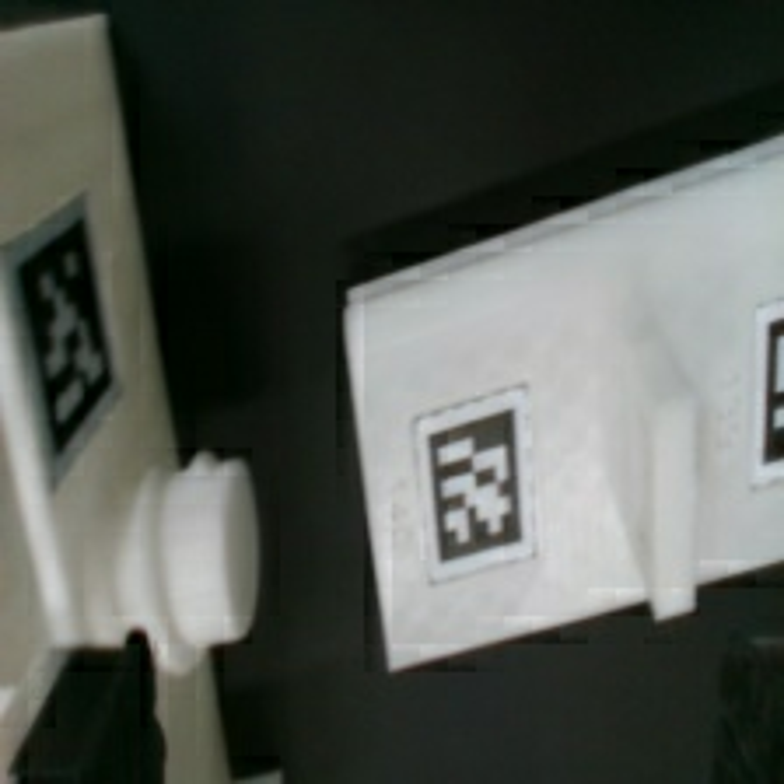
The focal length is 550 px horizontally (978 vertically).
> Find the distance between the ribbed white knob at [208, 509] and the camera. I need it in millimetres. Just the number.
106
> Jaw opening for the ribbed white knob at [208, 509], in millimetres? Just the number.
19
